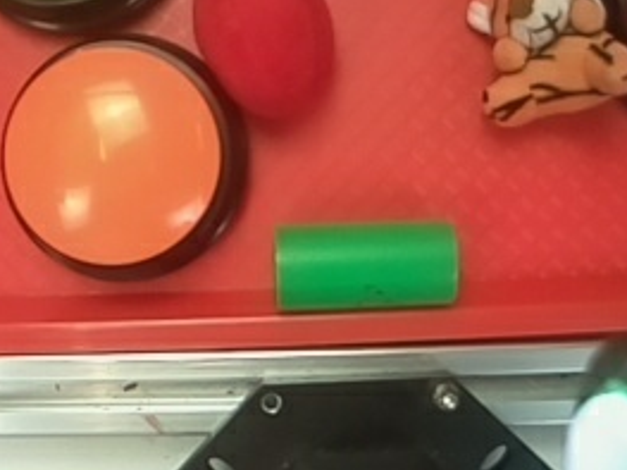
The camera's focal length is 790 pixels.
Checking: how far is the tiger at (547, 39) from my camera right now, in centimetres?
roughly 26.6 cm
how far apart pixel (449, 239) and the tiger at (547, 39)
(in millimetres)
roughly 76 mm
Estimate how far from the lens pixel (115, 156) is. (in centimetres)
roughly 25.5 cm
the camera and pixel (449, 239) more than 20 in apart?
no
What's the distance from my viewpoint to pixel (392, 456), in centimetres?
roughly 26.4 cm
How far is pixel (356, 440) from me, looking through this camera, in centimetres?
roughly 26.9 cm
